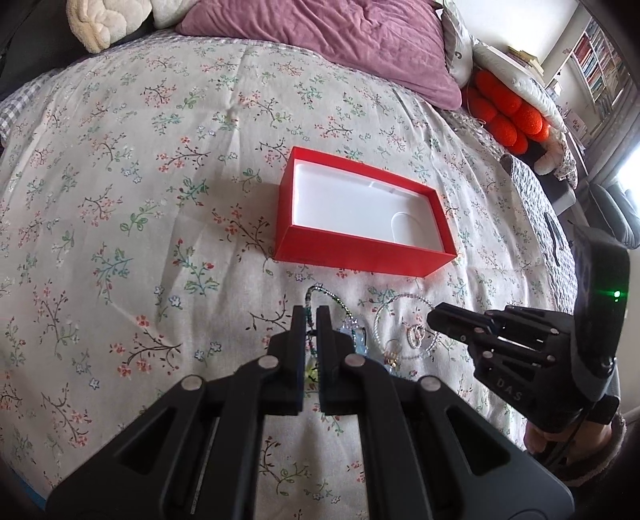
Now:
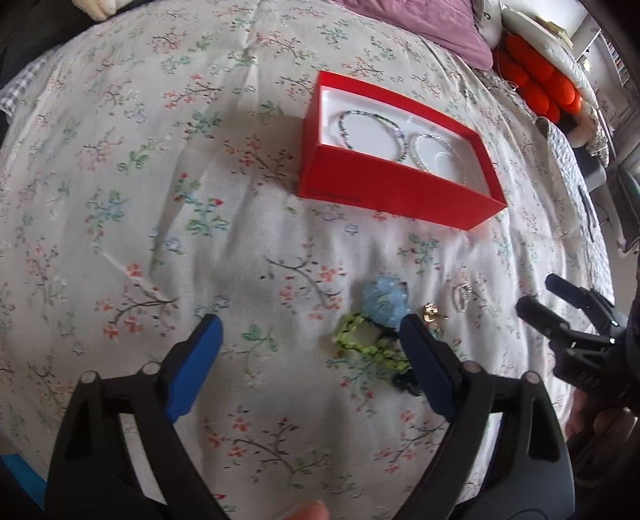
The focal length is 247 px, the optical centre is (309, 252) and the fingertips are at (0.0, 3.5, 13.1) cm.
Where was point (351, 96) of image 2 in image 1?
[321, 167]
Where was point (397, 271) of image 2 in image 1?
[357, 319]
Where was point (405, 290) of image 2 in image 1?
[364, 334]
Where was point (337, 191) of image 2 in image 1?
[306, 256]
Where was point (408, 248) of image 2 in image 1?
[367, 299]
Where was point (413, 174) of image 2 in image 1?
[368, 243]
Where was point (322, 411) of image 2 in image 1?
[299, 430]
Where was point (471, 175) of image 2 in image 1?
[426, 230]
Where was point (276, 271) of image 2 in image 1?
[258, 323]
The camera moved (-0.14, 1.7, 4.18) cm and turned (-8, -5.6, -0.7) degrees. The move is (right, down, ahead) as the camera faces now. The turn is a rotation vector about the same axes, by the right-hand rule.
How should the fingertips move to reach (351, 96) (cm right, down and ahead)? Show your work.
Same point in image 1: (321, 167)
Lens distortion: too large to triangulate
Estimated depth ~ 17.5 cm
Right of the camera ~ 3.5 cm
Down from the camera ~ -13.1 cm
From the fingertips = (right, down, depth) - fingertips = (3.5, -13.1, 17.5) - (0.0, 3.5, 13.1) = (3.5, -16.6, 4.4) cm
Is that point where the fingertips would close? no
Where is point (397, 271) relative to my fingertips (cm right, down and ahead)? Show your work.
Same point in image 1: (357, 319)
Lens distortion: too large to triangulate
Estimated depth ~ 17.5 cm
Right of the camera ~ 6.6 cm
Down from the camera ~ 1.5 cm
From the fingertips = (right, down, depth) - fingertips = (6.6, 1.5, 17.5) - (0.0, 3.5, 13.1) = (6.6, -2.0, 4.4) cm
Is that point where the fingertips would close? no
